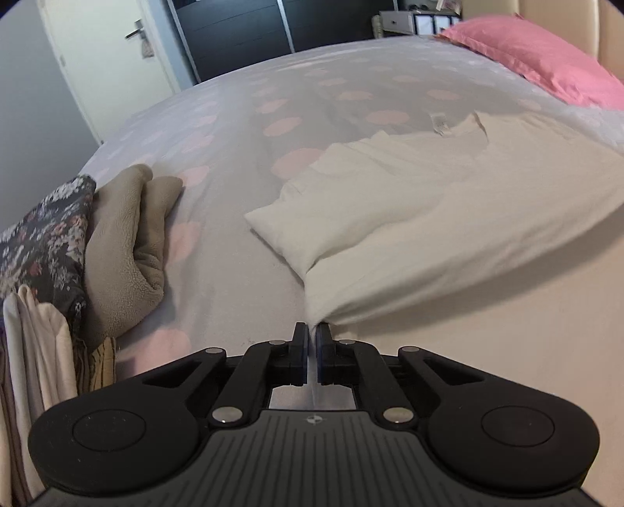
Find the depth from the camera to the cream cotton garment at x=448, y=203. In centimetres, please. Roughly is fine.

22 centimetres.

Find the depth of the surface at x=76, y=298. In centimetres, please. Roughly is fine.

18 centimetres.

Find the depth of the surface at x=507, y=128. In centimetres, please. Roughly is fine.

33 centimetres.

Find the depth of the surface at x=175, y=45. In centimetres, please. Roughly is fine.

152 centimetres.

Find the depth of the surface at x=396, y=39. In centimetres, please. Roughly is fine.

103 centimetres.

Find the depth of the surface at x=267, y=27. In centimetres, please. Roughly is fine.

163 centimetres.

